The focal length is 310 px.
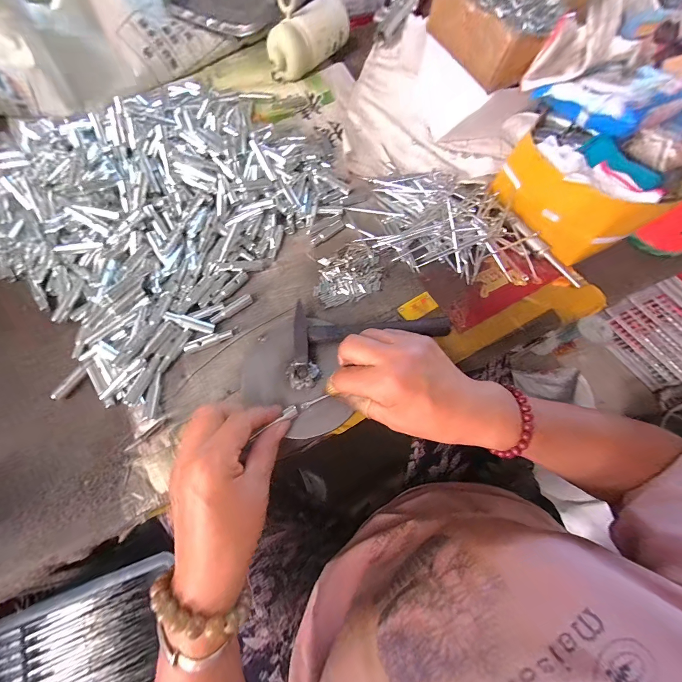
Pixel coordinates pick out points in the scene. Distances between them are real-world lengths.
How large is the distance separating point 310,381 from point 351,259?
0.545ft

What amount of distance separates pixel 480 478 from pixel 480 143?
530 mm

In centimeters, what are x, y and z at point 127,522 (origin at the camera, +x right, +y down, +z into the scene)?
(-19.0, 16.2, 27.7)

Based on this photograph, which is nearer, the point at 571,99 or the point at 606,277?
the point at 571,99

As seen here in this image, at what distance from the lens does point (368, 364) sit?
26.3cm

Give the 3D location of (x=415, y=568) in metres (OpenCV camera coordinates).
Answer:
(0.069, 0.211, 0.288)

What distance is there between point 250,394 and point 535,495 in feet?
1.506

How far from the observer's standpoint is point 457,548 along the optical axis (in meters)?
0.281

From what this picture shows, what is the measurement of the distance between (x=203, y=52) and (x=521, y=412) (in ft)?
2.219

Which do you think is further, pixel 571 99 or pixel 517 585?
pixel 571 99

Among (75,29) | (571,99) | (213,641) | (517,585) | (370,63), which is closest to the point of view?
(213,641)

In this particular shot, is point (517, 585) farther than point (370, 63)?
No

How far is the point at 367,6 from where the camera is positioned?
1.816 feet

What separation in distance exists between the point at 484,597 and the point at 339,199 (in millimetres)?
447

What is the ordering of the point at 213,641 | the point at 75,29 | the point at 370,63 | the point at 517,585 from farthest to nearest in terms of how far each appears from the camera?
the point at 370,63 → the point at 75,29 → the point at 517,585 → the point at 213,641

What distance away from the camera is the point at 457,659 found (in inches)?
8.37

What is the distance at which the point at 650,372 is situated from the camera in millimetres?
977

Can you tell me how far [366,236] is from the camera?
40.5cm

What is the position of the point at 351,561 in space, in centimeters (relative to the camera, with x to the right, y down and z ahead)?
(1.2, 25.7, 36.2)

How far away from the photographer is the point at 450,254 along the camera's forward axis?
39.4cm

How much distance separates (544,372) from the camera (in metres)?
0.857

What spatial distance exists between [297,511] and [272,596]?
0.311ft

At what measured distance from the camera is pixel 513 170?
38.7 centimetres
